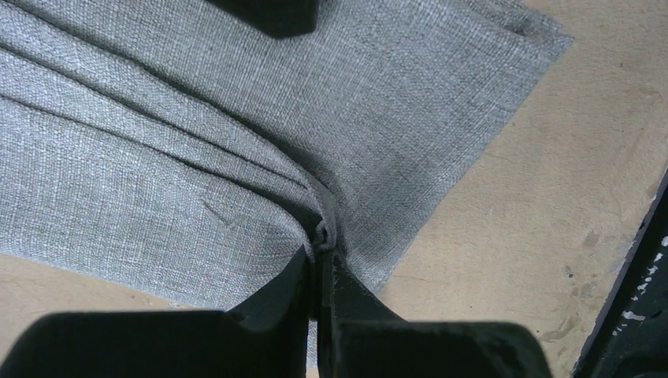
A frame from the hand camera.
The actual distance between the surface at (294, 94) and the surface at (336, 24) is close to 1.0 inches.
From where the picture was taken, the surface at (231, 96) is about 4.4 inches away.
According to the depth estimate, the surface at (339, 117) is 4.5 inches from the camera.
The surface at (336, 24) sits 3.9 inches from the camera.
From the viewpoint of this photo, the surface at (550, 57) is 4.0 inches away.
